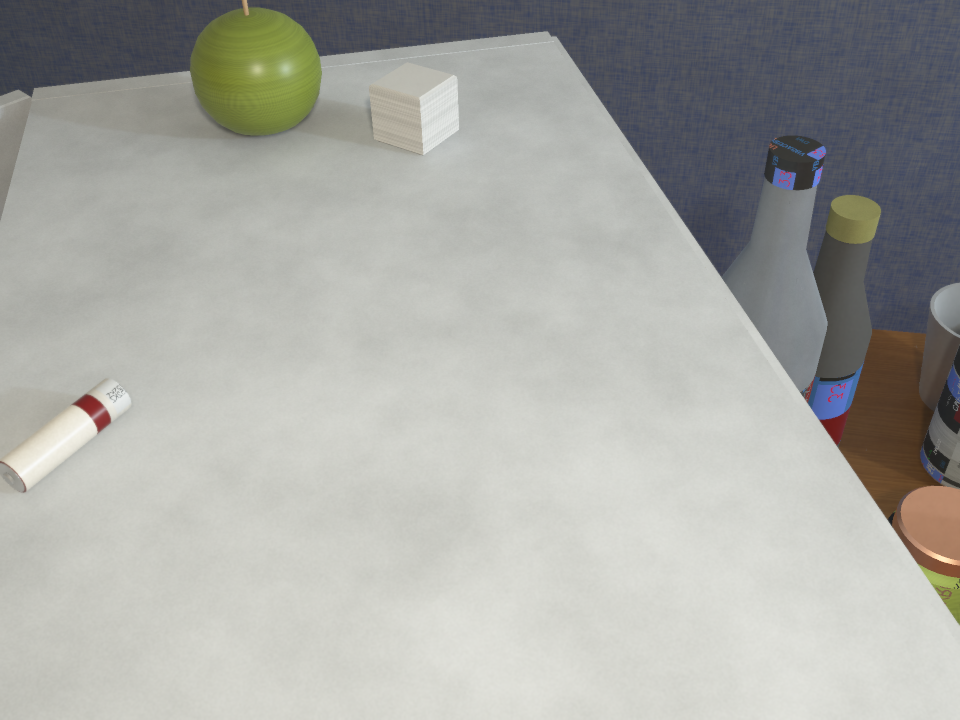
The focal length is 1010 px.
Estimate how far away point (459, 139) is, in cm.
54.3
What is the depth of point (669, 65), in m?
1.115
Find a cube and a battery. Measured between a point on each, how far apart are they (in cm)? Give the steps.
Cube: at (414, 108), depth ≈ 51.3 cm
Battery: at (64, 435), depth ≈ 36.0 cm
Offset in the image plane ≈ 19.2 cm
Depth offset = 51.3 - 36.0 = 15.3 cm
Straight-line distance = √(offset in the image plane² + depth offset²) = √(19.2² + 15.3²) = 24.6 cm
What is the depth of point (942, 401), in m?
0.738
